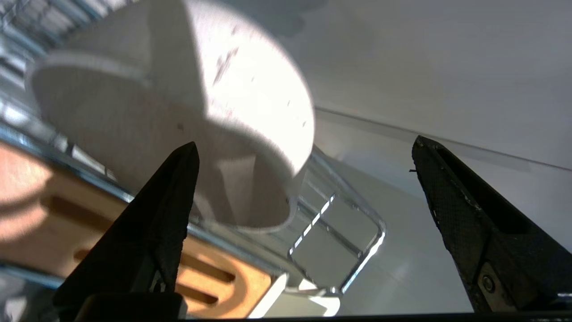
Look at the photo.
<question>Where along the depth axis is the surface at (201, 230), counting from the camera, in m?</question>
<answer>0.162 m.</answer>
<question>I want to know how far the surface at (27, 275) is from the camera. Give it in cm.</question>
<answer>12.5 cm.</answer>
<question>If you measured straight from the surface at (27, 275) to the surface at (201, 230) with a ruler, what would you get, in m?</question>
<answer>0.076 m.</answer>
